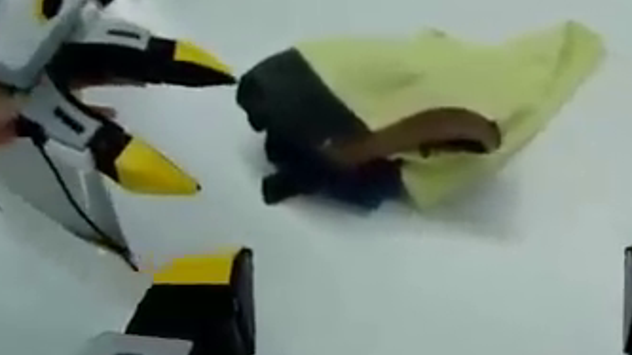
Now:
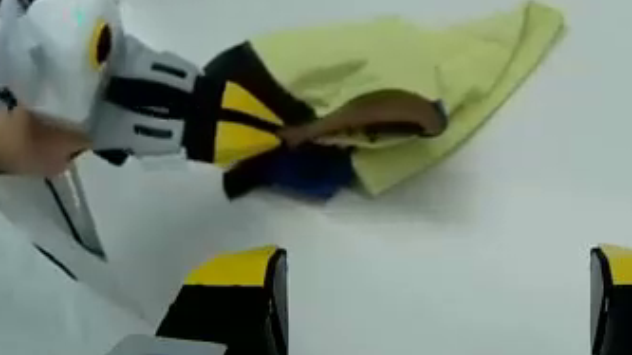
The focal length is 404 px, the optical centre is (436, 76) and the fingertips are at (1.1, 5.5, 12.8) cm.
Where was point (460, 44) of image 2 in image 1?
[513, 65]
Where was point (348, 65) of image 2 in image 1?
[401, 80]
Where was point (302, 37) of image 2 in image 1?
[353, 48]
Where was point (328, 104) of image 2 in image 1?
[383, 118]
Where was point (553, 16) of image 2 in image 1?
[593, 38]
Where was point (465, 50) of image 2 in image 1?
[517, 70]
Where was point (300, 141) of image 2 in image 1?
[362, 156]
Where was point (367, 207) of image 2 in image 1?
[412, 219]
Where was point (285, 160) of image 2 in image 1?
[332, 170]
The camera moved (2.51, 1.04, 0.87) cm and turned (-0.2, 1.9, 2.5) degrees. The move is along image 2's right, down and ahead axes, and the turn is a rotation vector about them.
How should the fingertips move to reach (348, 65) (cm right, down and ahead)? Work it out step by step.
Match in image 1: (401, 80)
Lens distortion: small
With the camera's turn undone = (401, 80) rotated by (0.2, -1.9, -2.5) degrees = (388, 80)
Shift in x = 388 - 348 = 40 px
Pixels from centre = 388 - 436 = -48 px
Depth = (focal length * move right - pixels from centre * move ahead) / shift = (404 * 2.51 - (-48) * 0.87) / 40 = (1014.04 - (-41.76)) / 40 = 1055.8 / 40 = 26.4 cm
Right of the camera = (x - centre x) * depth / focal length = (348 - 436) * 26.4 / 404 = -5.8 cm
Down from the camera = (y - centre y) * depth / focal length = (65 - 76) * 26.4 / 404 = -0.7 cm
From the fingertips = (right, down, depth) - fingertips = (-5.8, -0.7, 26.4) - (1.1, 5.5, 12.8) = (-6.9, -6.2, 13.6) cm
Would closing now pinch that exact spot? no
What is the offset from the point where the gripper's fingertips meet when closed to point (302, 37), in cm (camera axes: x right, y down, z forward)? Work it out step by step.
Match in image 1: (353, 48)
Lens distortion: too large to triangulate
Depth by eye ~ 27.9 cm
Right of the camera ~ -9.6 cm
Down from the camera ~ -2.9 cm
From the fingertips = (right, down, depth) - fingertips = (-9.6, -2.9, 27.9) - (1.1, 5.5, 12.8) = (-10.7, -8.4, 15.1) cm
Would closing now pinch that exact spot? no
